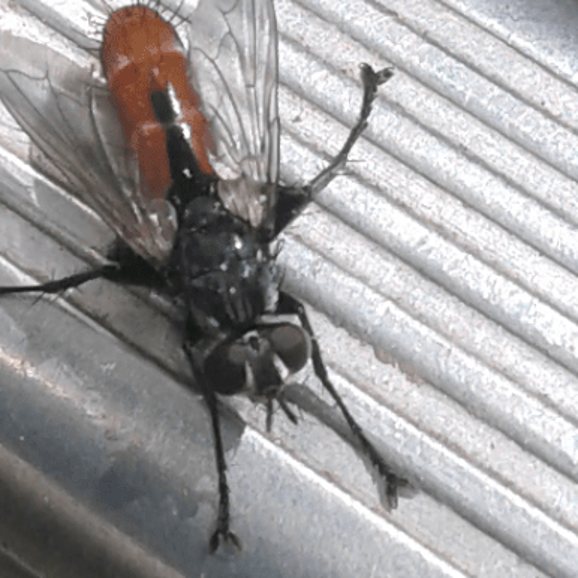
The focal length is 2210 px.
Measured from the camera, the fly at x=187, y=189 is 6.0 cm away.
